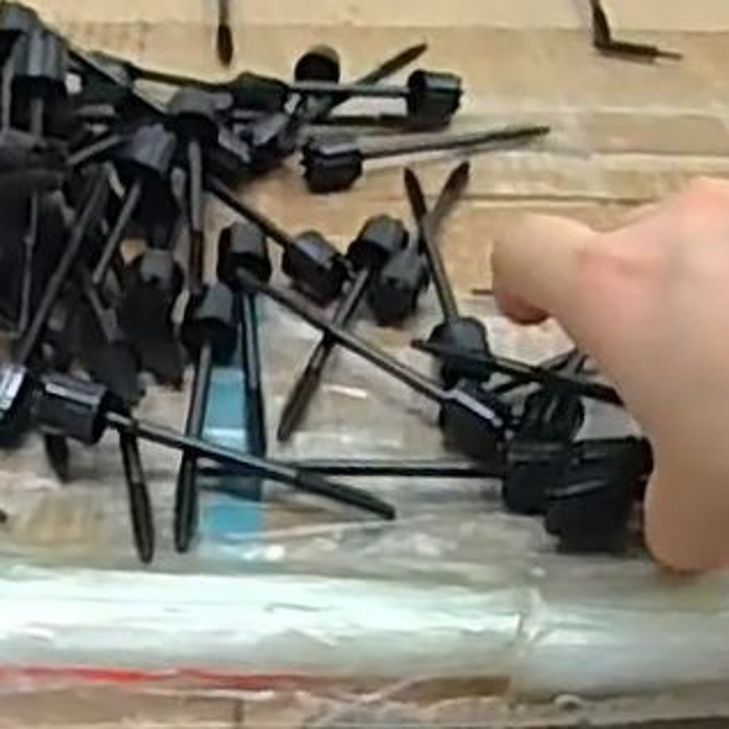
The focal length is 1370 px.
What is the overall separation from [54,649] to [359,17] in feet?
1.115

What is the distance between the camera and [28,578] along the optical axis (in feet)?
0.925

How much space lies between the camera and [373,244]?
0.388 metres

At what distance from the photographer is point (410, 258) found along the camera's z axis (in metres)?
0.386

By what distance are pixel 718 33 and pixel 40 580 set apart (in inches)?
15.02

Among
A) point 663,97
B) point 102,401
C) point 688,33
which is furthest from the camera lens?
point 688,33

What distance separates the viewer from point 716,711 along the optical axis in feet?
0.916

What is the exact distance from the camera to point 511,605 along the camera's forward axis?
0.918ft

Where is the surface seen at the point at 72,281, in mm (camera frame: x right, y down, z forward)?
(-77, -21, 368)

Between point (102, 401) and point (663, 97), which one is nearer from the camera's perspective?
point (102, 401)

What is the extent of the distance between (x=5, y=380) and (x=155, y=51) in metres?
0.220

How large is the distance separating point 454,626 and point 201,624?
51mm

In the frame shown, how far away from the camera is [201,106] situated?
41.3 centimetres

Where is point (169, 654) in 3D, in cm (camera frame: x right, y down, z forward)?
(-3.9, 5.8, 27.2)

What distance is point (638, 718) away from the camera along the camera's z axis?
277mm

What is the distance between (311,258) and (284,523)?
0.095 meters

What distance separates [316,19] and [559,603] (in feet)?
1.057

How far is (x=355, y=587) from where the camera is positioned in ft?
0.932

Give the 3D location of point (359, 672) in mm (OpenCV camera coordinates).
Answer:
(-1, 62, 274)

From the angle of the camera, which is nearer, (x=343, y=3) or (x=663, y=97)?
(x=663, y=97)

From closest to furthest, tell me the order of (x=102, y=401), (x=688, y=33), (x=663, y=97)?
(x=102, y=401)
(x=663, y=97)
(x=688, y=33)

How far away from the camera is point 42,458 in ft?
1.102

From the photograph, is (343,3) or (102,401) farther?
(343,3)
